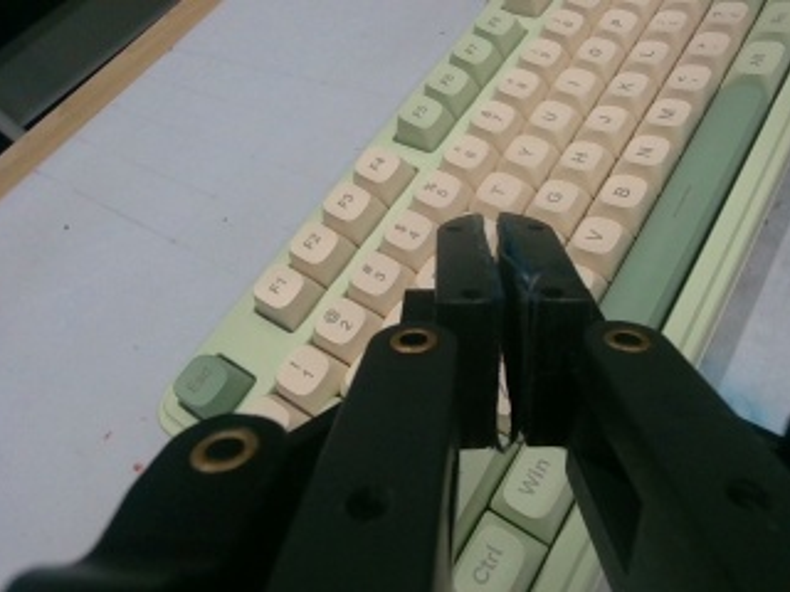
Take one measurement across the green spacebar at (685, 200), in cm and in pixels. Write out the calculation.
True span ≈ 1.7 cm
Endpoints: (663, 190), (714, 215)
Span in pixels = √((714 - 663)² + (215 - 190)²) = 57 px
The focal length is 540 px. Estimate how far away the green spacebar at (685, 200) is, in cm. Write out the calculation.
Distance = focal length × true span / span in pixels = 540 × 1.7 / 57 = 16.1 cm
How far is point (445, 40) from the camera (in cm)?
29.2
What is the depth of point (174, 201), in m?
0.28
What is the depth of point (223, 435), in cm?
6.4
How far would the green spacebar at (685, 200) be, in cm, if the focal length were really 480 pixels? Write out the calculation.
Distance = focal length × true span / span in pixels = 480 × 1.7 / 57 = 14.3 cm
